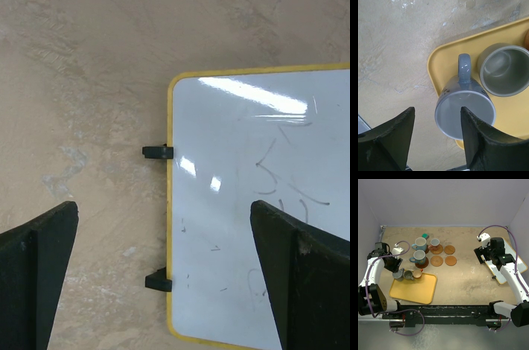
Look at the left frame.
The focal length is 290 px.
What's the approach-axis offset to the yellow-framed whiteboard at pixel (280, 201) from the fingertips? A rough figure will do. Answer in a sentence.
Moving straight along its axis, the tool tip reaches the level of the yellow-framed whiteboard at pixel (280, 201) after 3 in.
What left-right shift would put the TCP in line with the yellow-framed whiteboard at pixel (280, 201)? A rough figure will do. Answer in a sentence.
Measured left/right from the fingertips, the yellow-framed whiteboard at pixel (280, 201) sits 5 in to the right.
